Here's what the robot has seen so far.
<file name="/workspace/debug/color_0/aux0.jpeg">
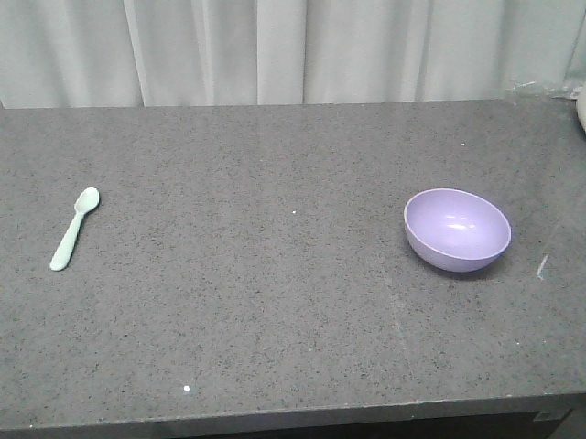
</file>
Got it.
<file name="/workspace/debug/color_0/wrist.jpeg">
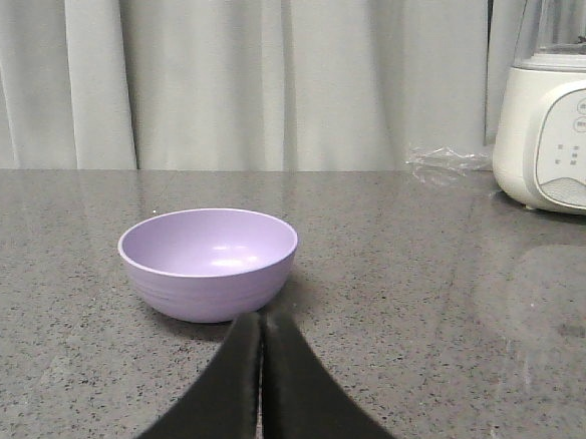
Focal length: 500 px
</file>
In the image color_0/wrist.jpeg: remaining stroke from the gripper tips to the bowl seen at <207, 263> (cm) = 28.5
